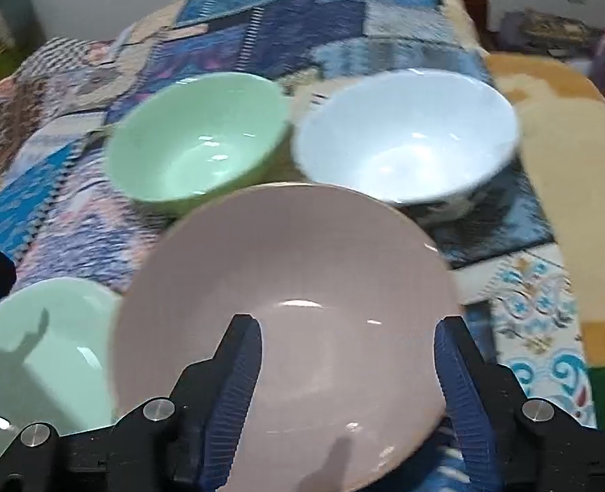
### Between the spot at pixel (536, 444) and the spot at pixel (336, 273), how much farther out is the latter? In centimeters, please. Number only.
16.3

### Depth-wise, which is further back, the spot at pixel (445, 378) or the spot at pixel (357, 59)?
spot at pixel (357, 59)

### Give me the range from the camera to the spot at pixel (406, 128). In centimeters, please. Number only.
31.0

